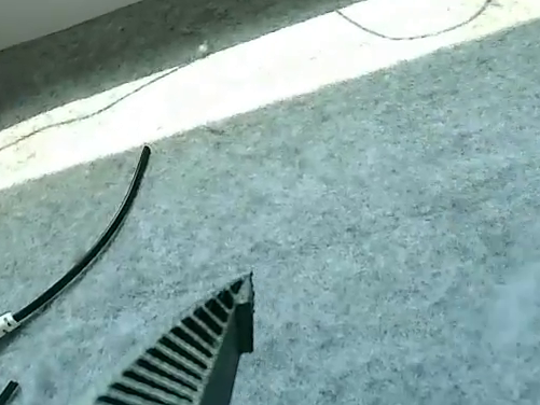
Point (304, 53) — depth in mm? Roughly is fine. Format: JSON
Answer:
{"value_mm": 330}
Work out how far point (206, 245) is from point (304, 53). In mm, please. Roughly is fine. Format: JSON
Answer:
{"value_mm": 155}
Which of point (520, 277) or point (502, 87) is the shorter distance from the camera? Format: JSON
Answer:
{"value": "point (520, 277)"}
